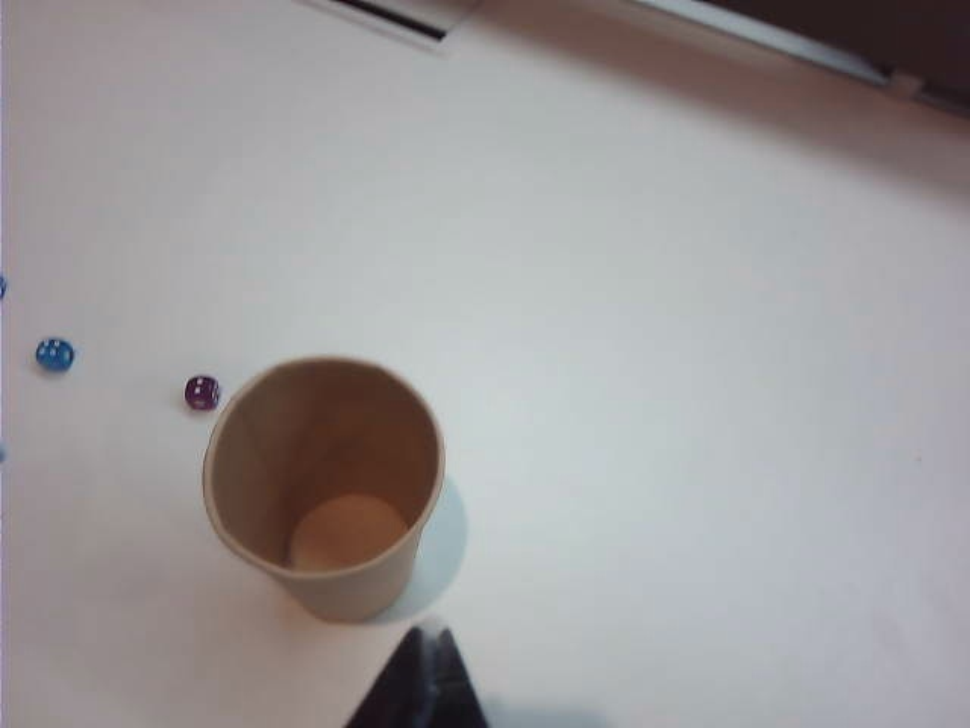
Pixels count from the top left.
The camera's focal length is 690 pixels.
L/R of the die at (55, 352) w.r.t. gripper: left
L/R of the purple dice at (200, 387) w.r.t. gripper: left
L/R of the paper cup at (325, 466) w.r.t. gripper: left
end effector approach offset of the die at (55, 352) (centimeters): 21.1
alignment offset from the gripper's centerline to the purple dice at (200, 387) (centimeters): left by 13.0, down by 9.5
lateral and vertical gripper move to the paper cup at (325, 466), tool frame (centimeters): left by 6.2, down by 9.9
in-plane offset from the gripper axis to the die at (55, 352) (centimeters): left by 20.0, down by 8.3
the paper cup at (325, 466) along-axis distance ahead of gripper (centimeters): 15.1
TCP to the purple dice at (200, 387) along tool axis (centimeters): 20.0
